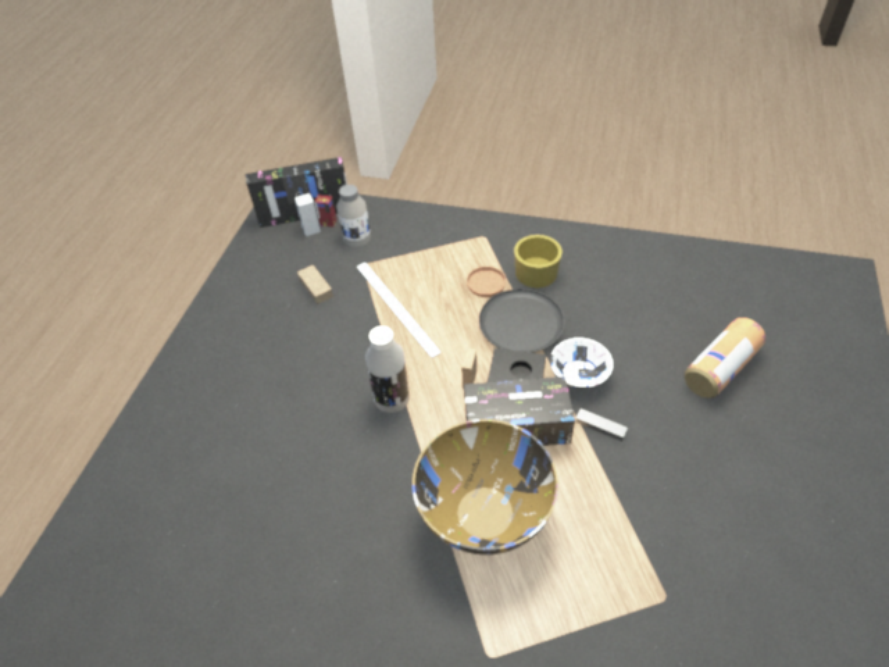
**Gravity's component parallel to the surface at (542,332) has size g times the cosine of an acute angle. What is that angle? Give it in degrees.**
90

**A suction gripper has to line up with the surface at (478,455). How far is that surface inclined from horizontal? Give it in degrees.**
55

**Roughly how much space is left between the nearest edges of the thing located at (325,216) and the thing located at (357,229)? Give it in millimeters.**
28

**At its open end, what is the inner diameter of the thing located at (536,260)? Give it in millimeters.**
66

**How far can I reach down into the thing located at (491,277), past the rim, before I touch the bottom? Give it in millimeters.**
8

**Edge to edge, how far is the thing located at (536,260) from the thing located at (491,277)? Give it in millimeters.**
19

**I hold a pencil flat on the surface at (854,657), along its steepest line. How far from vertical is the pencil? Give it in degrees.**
90

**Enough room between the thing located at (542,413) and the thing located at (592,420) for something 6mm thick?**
Yes

